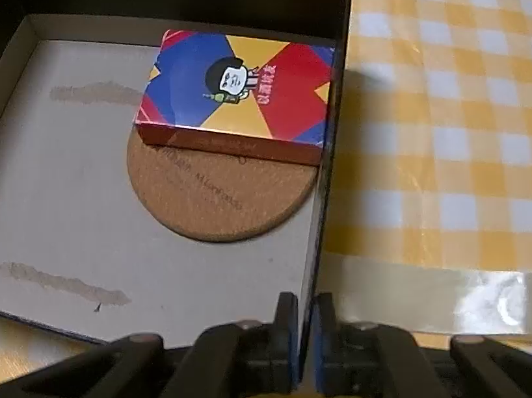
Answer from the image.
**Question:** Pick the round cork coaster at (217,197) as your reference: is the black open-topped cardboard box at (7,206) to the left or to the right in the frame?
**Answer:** left

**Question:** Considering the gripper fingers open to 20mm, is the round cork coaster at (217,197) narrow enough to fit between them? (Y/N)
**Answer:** N

